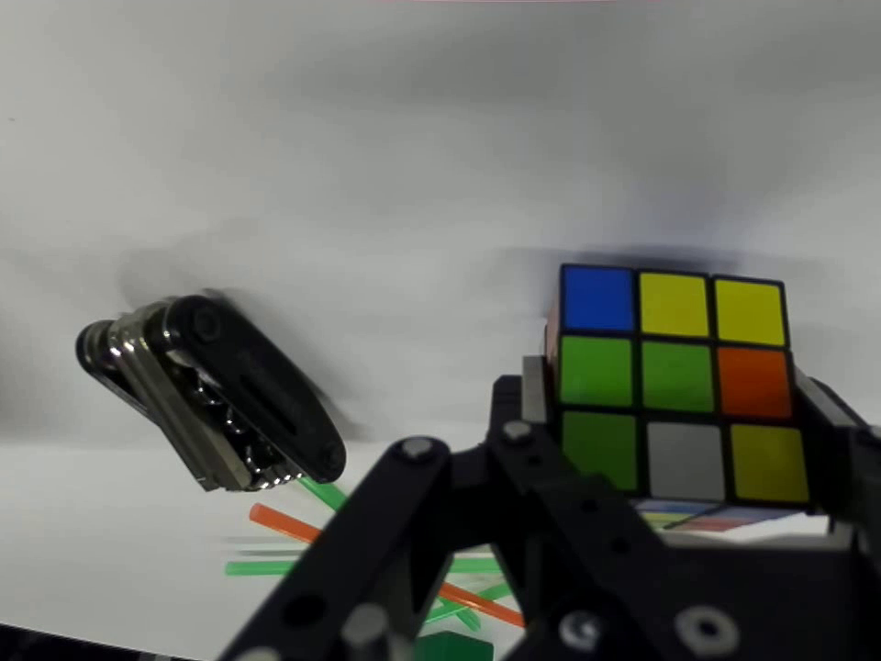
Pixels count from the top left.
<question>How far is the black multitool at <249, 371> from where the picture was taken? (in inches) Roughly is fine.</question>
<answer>around 8 in</answer>
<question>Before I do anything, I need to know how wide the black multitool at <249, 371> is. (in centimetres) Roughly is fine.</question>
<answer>around 4 cm</answer>
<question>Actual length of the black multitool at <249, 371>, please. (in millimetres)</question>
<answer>around 82 mm</answer>
